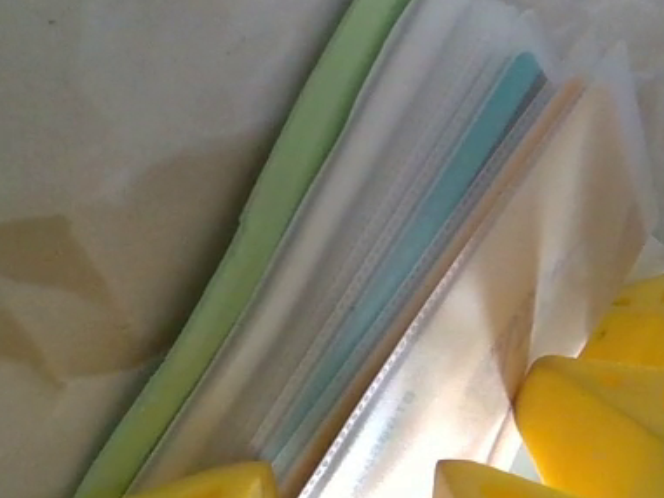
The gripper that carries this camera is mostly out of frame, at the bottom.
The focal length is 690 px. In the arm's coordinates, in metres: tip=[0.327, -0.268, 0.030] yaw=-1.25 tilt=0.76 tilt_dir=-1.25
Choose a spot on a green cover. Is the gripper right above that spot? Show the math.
Green cover: pixel (305, 168)
Spot straight below the gripper: (321, 469)
Gap right in the image ≈ 0.003 m
Gap up in the image ≈ 0.042 m
Image right, in the arm's axes = (cos(yaw), sin(yaw)) = (cos(-1.25), sin(-1.25)) = (0.315, -0.949)
Image up, in the arm's axes = (-sin(yaw), cos(yaw)) = (0.949, 0.315)
Move = gap right × image right + gap up × image up = 0.003 × (0.315, -0.949) + 0.042 × (0.949, 0.315) = (0.041, 0.010) m
Target = tip + move = (0.327, -0.268) + (0.041, 0.010) = (0.368, -0.258) m
Length of the move = √(0.041² + 0.010²) = 0.042 m
Lined up (within 0.02 m)? 0.042 ≥ 0.02, so no
